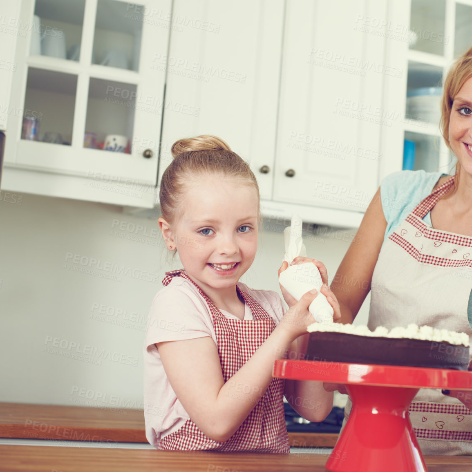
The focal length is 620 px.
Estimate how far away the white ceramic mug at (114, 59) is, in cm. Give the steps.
Opposite edges: (100, 61), (128, 65)
Actual span ≈ 8.1 cm
Span in the image = √((128 - 100)² + (65 - 61)²) = 28 px
Distance = focal length × actual span / span in the image = 620 × 8.1 / 28 = 179.4 cm
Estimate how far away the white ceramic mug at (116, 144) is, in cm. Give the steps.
Opposite edges: (103, 143), (128, 143)
Actual span ≈ 7.1 cm
Span in the image = 128 - 103 = 25 px
Distance = focal length × actual span / span in the image = 620 × 7.1 / 25 = 176.1 cm
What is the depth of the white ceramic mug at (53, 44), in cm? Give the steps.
Opposite edges: (53, 28), (53, 57)
Actual span ≈ 8.2 cm
Span in the image = 57 - 28 = 29 px
Distance = focal length × actual span / span in the image = 620 × 8.2 / 29 = 175.3 cm
